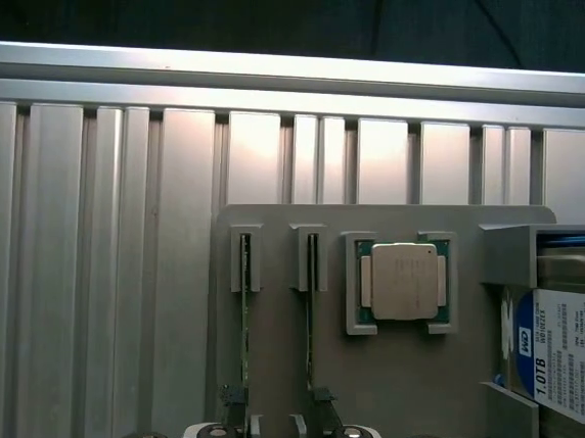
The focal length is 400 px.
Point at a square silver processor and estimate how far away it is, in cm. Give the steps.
Position in the image: (404, 268)
Edge pixels: (403, 243), (406, 319)
Apparent size = sqrt((406 - 403)**2 + (319 - 243)**2) = 76 px
Physical size ~ 4.3 cm
Distance = focal length * physical size / apparent size = 400 * 4.3 / 76 = 22.6 cm
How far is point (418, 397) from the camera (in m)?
0.239
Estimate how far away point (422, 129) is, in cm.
25.1
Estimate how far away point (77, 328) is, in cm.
23.9
